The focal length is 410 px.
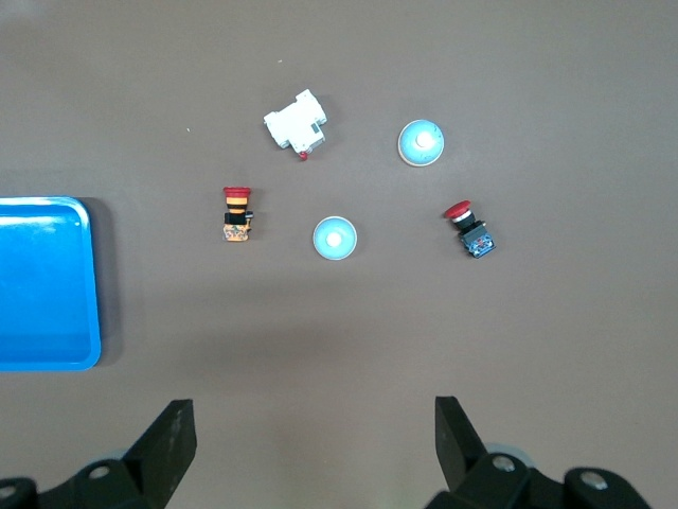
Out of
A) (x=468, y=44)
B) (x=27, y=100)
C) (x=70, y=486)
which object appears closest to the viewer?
(x=70, y=486)

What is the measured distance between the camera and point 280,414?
0.644 metres

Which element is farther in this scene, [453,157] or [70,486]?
[453,157]

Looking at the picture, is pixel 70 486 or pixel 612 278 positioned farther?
pixel 612 278

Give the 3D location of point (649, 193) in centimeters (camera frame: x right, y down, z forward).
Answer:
(44.0, -8.9, 57.9)

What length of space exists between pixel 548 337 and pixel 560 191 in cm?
21.7

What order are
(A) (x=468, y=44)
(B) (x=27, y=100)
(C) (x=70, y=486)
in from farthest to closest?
(B) (x=27, y=100) > (A) (x=468, y=44) > (C) (x=70, y=486)

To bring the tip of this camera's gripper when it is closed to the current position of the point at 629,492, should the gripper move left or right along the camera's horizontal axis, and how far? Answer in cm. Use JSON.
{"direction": "right", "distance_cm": 7.6}

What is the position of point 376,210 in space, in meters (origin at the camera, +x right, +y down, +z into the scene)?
(0.052, -0.067, 0.602)

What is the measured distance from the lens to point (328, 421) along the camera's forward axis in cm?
64.2

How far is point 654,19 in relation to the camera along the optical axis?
553 millimetres

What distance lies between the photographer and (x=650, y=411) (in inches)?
24.20

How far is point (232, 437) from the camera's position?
2.141 feet

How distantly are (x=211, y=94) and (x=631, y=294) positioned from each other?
681 millimetres

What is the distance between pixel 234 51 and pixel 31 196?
383 mm

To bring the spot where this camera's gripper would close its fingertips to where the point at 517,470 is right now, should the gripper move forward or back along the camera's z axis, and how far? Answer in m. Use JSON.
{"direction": "back", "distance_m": 0.063}

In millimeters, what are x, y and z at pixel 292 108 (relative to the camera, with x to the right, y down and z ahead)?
(-66, -201, 557)

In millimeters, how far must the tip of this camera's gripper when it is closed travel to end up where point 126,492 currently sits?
80

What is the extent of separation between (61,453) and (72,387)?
0.385 ft

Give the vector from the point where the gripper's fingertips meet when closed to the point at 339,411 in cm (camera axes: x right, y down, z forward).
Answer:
(0.8, 18.3, 47.5)

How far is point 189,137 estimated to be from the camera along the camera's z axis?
602 millimetres

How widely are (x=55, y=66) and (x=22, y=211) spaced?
0.221 meters

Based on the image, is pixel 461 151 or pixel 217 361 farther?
pixel 217 361

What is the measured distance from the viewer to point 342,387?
634mm

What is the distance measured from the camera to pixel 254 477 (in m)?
0.659

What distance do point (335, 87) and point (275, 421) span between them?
0.515 metres

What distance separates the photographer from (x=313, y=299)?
62.1 cm
